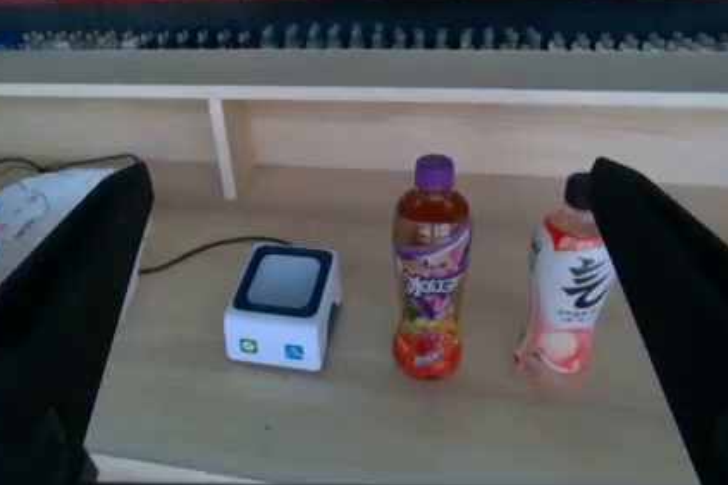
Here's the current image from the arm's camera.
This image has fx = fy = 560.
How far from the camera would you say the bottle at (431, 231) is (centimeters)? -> 39 cm.
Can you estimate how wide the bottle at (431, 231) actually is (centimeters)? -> 5 cm.
